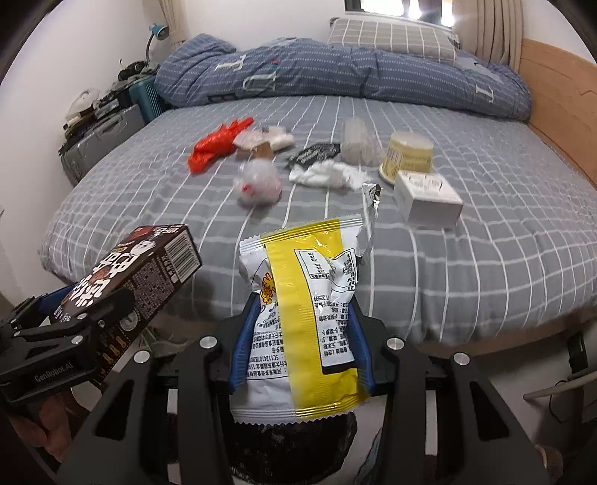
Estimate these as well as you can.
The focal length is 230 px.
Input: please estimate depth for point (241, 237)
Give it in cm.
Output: 25.5
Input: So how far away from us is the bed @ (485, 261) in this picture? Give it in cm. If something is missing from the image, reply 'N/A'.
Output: 21.5
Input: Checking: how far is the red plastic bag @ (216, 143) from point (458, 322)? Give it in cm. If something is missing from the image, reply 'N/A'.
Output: 45.8
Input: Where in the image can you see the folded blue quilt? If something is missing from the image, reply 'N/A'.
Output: (336, 74)
